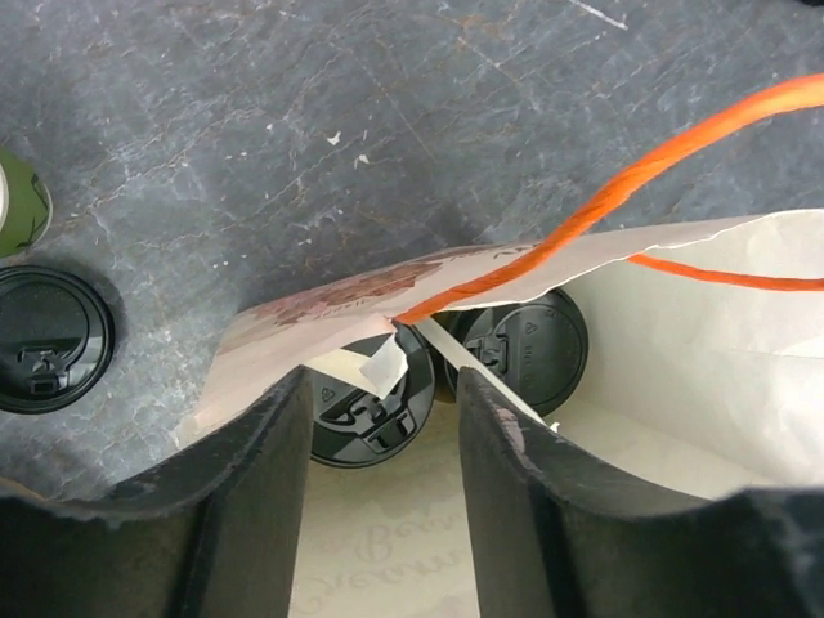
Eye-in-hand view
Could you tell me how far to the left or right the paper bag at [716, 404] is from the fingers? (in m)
right: 0.145 m
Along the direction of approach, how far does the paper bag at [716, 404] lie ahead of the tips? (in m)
0.041 m
